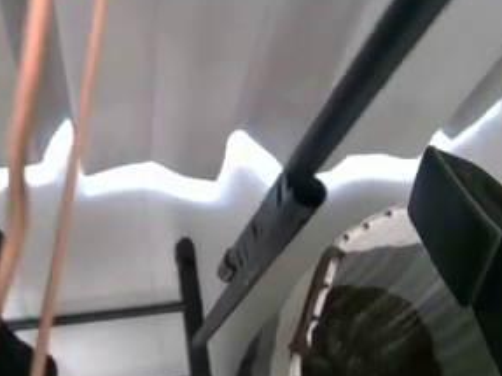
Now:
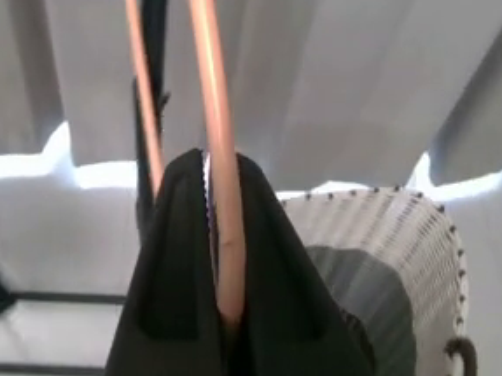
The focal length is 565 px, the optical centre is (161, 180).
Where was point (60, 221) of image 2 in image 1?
[74, 232]
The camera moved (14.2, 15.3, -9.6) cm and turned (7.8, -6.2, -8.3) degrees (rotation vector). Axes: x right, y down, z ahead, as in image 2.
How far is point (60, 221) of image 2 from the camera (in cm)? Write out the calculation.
Same point in image 1: (74, 232)
Lens distortion: small
Corrected for the turn = (74, 232) rotated by (-7.8, 6.2, 8.3) degrees = (122, 301)
Shift in y = 301 - 221 = 80 px
Pixels from centre = 301 - 180 = 121 px
Depth = (focal length * move down - pixels from centre * move ahead) / shift = (565 * 15.3 - 121 * (-9.6)) / 80 = (8644.5 - (-1161.6)) / 80 = 9806.1 / 80 = 122.6 cm
